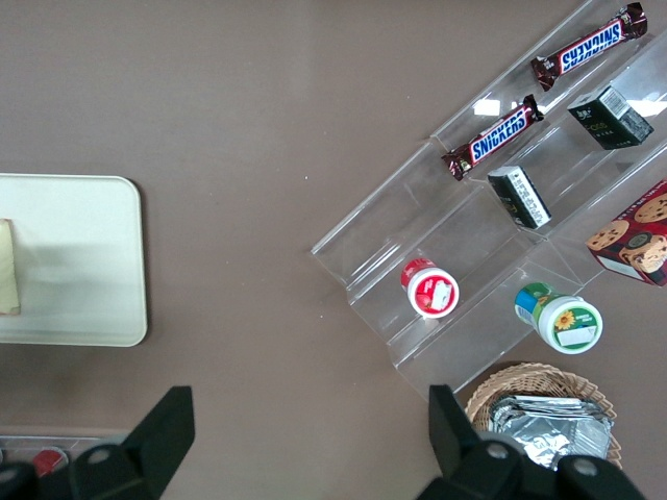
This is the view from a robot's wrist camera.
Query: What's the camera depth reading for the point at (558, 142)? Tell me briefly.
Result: It's about 0.574 m away.
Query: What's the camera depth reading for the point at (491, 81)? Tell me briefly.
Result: It's about 0.566 m away.
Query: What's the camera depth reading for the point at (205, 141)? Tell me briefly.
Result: It's about 0.589 m away.
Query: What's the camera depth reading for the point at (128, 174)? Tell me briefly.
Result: It's about 0.600 m away.
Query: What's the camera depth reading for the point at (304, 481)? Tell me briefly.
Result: It's about 0.680 m away.
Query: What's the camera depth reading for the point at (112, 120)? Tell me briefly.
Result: It's about 0.589 m away.
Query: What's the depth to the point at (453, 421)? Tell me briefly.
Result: Close to 0.115 m.
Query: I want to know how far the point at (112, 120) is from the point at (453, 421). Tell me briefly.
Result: Somewhere around 0.634 m.
